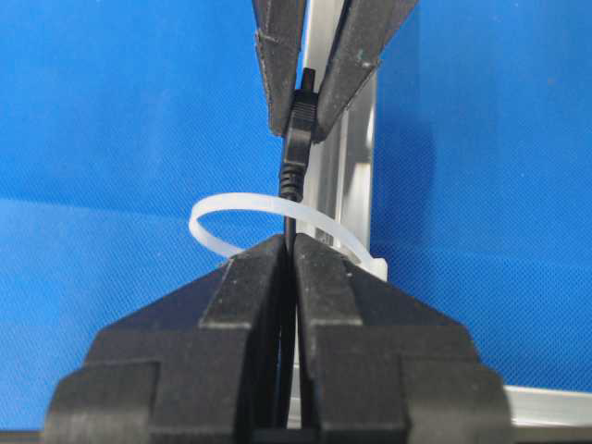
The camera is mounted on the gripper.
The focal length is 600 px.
Euclidean distance pixel (145, 338) to pixel (131, 166) (mm):
189
camera range to pixel (131, 166) (mm):
256
pixel (145, 353) distance from pixel (512, 302) (mm):
187
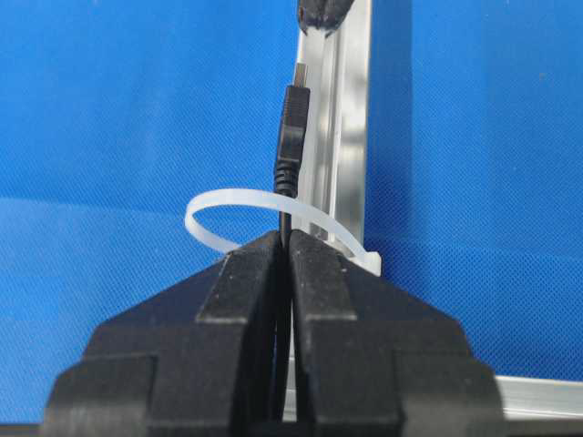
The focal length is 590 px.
Euclidean distance pixel (228, 61) to pixel (455, 146) (mm):
112
camera range to pixel (443, 55) (mm):
280
pixel (283, 77) distance from pixel (268, 57) (mm):
14
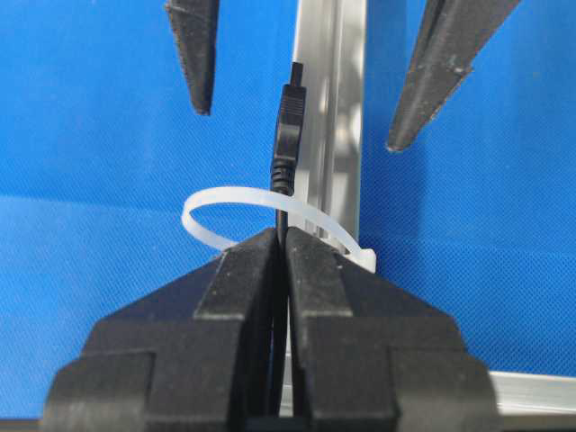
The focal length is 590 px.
Euclidean distance pixel (443, 391) to pixel (92, 409) (mm):
42
camera range to pixel (175, 289) (mm):
105
pixel (31, 373) distance from pixel (431, 244) (mm):
163
